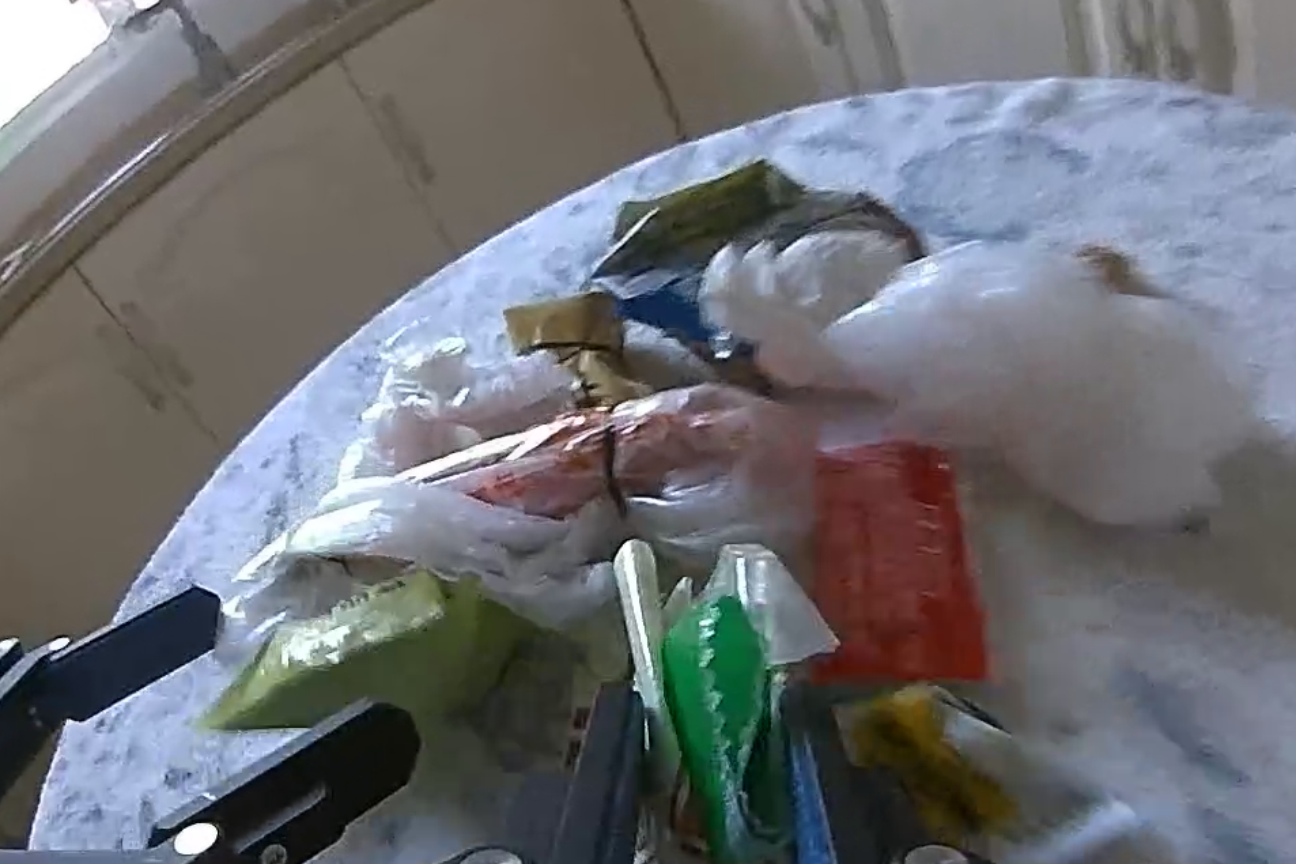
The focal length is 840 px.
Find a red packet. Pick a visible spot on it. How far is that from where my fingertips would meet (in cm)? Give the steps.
Where the fingertips would meet: pixel (707, 721), depth ≈ 12.9 cm
Red packet: pixel (891, 551), depth ≈ 16.1 cm
Forward = object depth - fingertip depth = 16.1 - 12.9 = 3.2 cm
Right of the fingertips ≈ 3.6 cm
Down from the fingertips ≈ -2.4 cm
Total distance = √(forward² + right² + down²) = √(3.2² + 3.6² + (-2.4)²) = 5.4 cm
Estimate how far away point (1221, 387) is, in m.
0.144
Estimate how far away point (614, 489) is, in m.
0.172
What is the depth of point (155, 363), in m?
0.953
